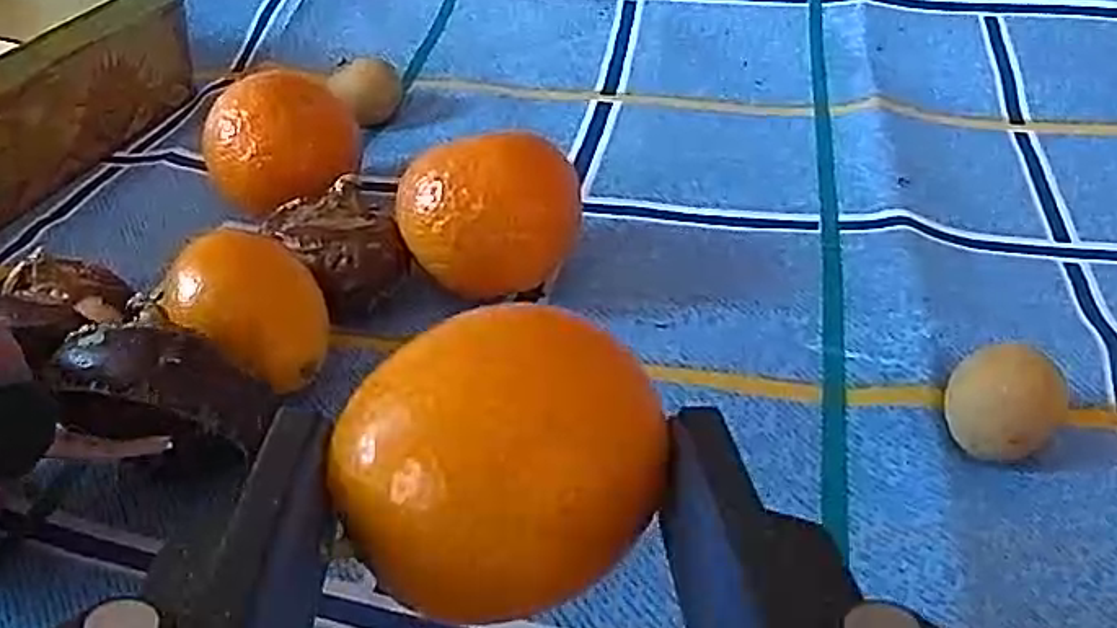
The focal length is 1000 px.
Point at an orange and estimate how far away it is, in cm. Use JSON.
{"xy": [501, 462], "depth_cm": 9.9}
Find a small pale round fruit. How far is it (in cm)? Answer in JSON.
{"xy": [1010, 395], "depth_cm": 18.5}
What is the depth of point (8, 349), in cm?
16.9
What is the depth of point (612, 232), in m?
0.283
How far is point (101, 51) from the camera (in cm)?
33.2
